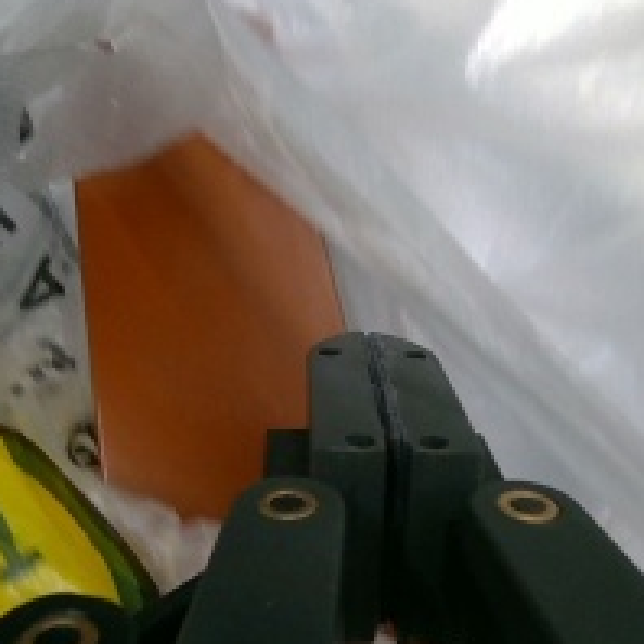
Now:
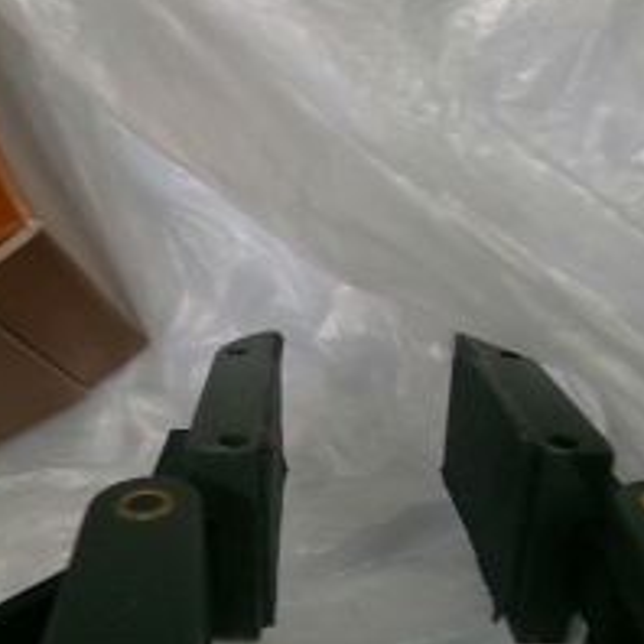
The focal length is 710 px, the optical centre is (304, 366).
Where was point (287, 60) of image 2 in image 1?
[642, 418]
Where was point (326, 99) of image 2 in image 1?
out of view
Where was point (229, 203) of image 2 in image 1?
hidden
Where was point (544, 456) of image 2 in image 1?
on the gripper
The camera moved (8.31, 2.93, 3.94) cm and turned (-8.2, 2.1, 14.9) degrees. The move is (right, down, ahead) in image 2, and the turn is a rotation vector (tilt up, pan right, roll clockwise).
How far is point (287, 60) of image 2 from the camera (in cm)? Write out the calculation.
Same point in image 1: (642, 418)
Lens distortion: small
With the camera's turn undone = (642, 418) rotated by (8.2, -2.1, -14.9) degrees = (602, 233)
Disparity in x = 602 - 287 = 315 px
Pixels from centre = 602 - 304 = 298 px
Depth = (focal length * move right - pixels from centre * move ahead) / disparity = (710 * 8.31 - 298 * 3.94) / 315 = (5900.1 - 1174.12) / 315 = 4725.98 / 315 = 15.0 cm
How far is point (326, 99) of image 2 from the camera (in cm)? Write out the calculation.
Same point in image 1: out of view, so can't triangulate
Depth ~ 13.9 cm
